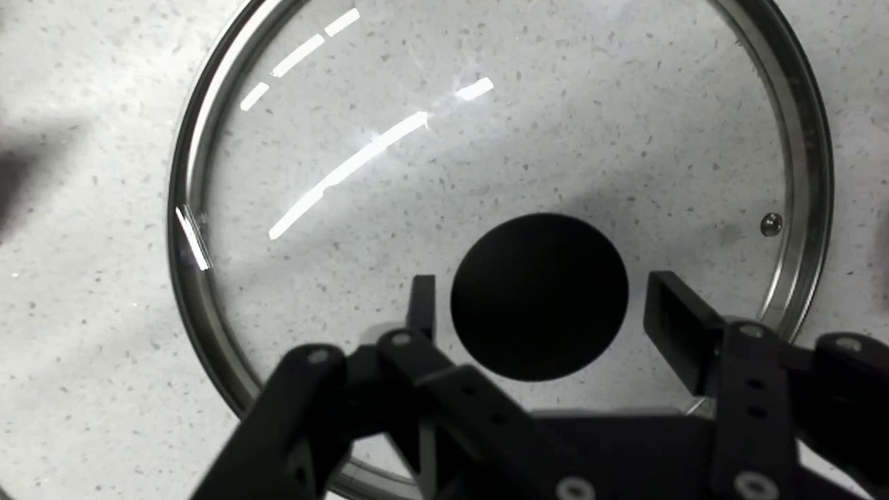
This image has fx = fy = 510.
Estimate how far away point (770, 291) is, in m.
0.241
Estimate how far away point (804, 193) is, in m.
0.227
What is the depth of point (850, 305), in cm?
24.6
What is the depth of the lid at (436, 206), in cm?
22.3
